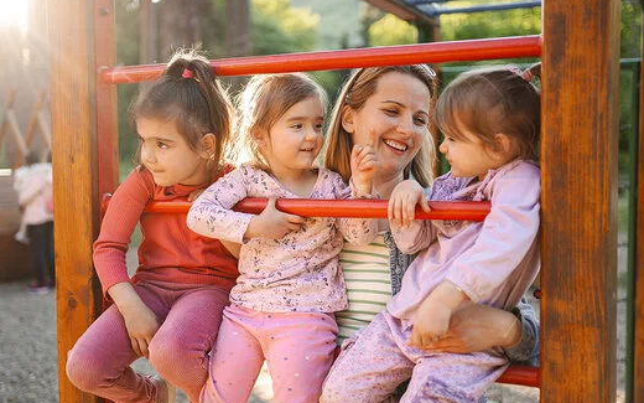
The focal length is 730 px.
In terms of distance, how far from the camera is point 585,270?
1295 millimetres

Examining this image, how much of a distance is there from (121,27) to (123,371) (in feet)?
84.8

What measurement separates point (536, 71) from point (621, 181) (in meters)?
3.14

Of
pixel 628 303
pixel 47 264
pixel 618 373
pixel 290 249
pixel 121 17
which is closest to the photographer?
pixel 290 249

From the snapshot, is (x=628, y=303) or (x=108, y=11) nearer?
(x=108, y=11)

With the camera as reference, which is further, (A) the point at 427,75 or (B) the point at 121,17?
(B) the point at 121,17

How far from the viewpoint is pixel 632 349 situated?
10.3ft

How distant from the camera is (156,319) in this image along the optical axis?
177 cm

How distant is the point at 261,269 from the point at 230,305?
5.4 inches

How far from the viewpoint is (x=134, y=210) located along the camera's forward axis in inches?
71.1

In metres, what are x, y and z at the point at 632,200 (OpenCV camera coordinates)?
(1.33, -0.01, 3.13)

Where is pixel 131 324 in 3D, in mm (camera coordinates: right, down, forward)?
(-449, 290, 1737)

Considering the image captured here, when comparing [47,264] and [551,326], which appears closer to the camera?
[551,326]

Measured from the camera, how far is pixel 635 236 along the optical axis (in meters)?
3.12

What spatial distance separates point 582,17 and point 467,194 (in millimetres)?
464

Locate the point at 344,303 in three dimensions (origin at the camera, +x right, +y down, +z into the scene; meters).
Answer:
(0.05, 0.24, 1.75)

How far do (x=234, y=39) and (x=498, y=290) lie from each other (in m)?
8.21

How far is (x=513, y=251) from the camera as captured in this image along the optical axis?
1318mm

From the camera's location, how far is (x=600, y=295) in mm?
1290

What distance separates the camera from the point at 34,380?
13.3ft

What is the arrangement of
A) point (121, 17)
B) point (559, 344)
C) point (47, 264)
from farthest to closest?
1. point (121, 17)
2. point (47, 264)
3. point (559, 344)

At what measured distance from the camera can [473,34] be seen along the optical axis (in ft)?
85.6

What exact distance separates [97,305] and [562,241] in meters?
1.13
